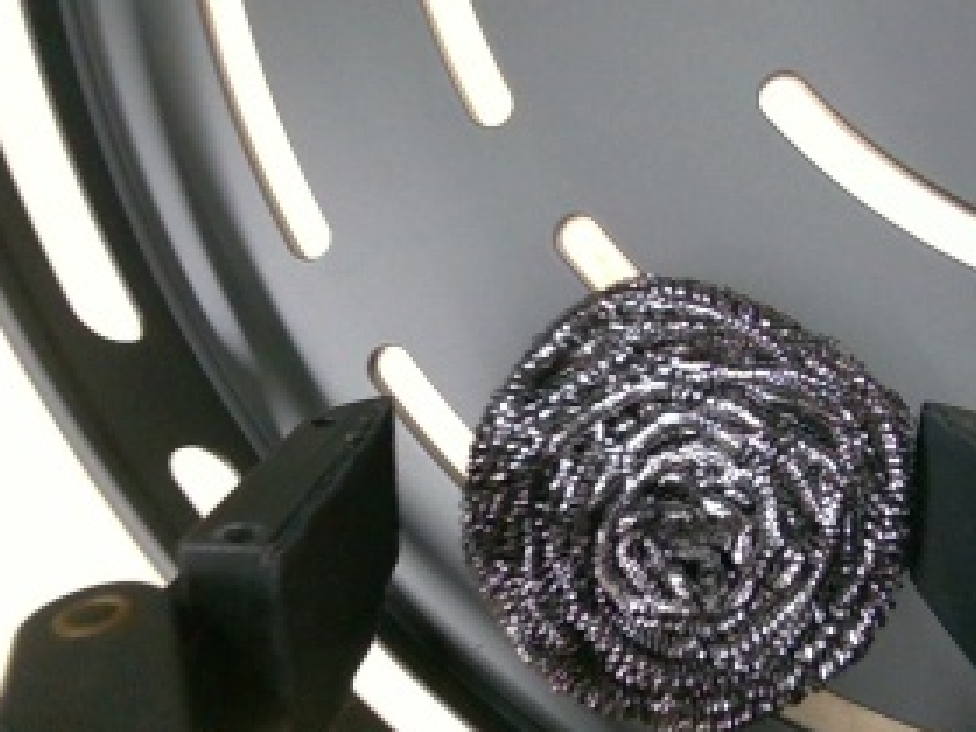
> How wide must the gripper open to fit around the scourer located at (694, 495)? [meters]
My estimate is 0.056 meters.
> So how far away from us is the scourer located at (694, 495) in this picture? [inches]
The depth is 3.6 inches.
